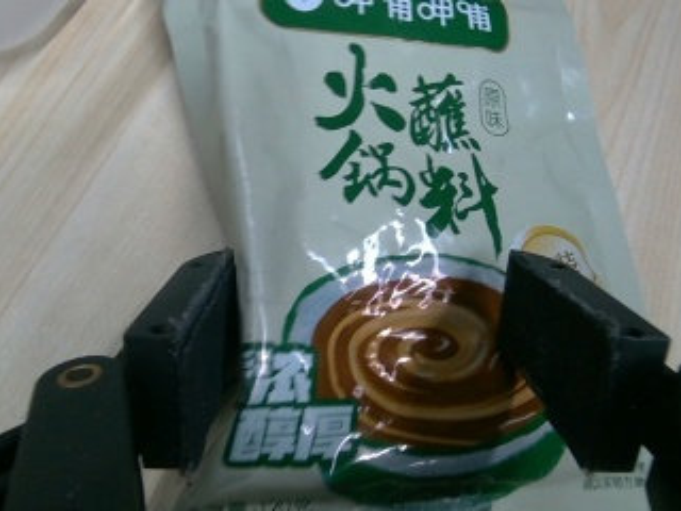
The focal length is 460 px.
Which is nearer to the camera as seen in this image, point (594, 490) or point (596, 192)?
point (594, 490)

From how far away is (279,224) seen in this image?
0.10 meters

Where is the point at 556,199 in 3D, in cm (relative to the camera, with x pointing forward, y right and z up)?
(12.6, 5.9, 1.5)

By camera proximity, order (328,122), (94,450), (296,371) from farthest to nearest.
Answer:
(328,122), (296,371), (94,450)

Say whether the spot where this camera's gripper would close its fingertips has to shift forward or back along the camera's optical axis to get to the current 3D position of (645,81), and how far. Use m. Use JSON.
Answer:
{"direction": "forward", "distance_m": 0.040}

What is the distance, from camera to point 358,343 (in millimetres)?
97

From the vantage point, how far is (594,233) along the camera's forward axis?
127 millimetres

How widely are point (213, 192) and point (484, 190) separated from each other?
2.72 inches

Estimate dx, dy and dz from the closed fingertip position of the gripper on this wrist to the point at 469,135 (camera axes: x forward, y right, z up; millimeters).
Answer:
(11, 27, 40)

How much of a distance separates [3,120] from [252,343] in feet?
0.30

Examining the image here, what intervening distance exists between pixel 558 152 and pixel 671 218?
0.04m

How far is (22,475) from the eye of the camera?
0.147ft

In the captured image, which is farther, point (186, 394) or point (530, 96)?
point (530, 96)

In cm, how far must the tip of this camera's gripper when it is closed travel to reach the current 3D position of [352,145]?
3.5

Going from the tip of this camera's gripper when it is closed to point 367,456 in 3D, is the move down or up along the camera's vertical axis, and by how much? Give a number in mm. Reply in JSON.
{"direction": "down", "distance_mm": 32}

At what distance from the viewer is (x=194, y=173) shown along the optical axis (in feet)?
0.39

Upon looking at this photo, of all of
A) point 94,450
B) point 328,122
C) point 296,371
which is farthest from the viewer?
point 328,122

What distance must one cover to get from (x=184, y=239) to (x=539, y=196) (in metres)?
0.09

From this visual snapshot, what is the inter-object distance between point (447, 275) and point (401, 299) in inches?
0.48

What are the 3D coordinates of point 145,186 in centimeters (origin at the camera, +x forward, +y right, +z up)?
(11.6, -4.9, 1.8)

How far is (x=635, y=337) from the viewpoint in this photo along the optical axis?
0.213 feet

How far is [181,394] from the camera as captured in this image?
2.50 inches

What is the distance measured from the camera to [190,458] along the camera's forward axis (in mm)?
67

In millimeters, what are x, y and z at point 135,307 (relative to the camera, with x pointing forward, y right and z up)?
(107, -48, -12)

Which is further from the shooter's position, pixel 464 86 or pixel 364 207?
pixel 464 86

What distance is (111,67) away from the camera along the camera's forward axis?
12.4cm

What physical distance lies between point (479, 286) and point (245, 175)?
57mm
